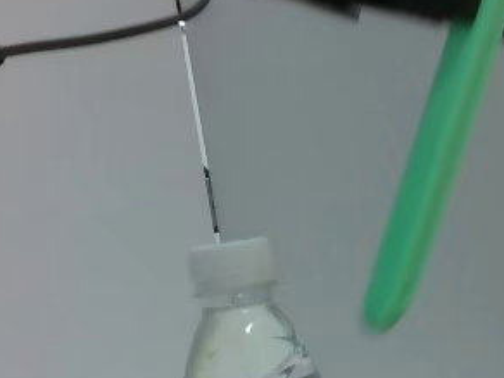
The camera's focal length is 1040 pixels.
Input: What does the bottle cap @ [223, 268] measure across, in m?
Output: 0.018
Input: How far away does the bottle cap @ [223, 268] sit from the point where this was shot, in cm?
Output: 39.4
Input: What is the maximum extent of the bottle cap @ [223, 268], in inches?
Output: 1.2
